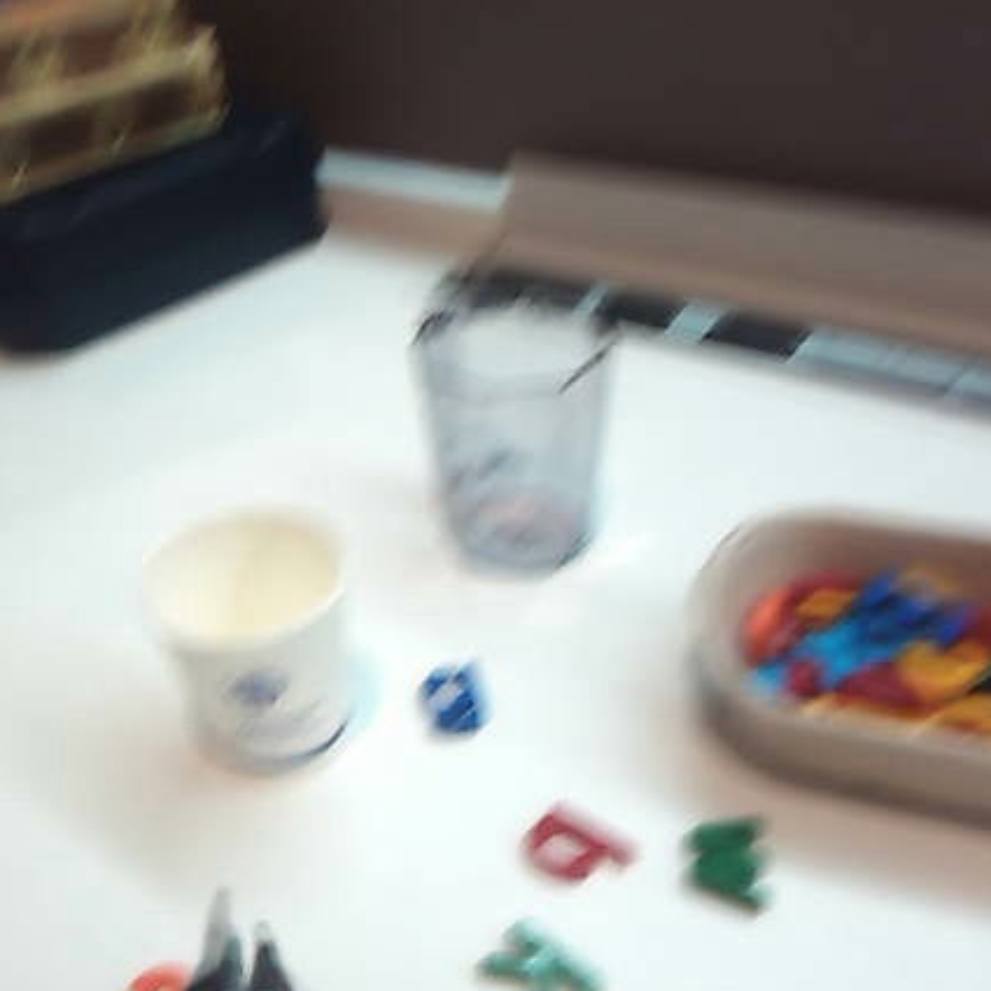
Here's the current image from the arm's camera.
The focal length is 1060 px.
With pixel columns counted from the left edge, is the paper cup's column minus the centre column positive or negative? Answer: Negative.
To back away from the paper cup, should the gripper move toward the right or left side of the image? Answer: Right.
Is the beige tray at 931,770 farther from the left or right edge of the photo? Answer: Left.
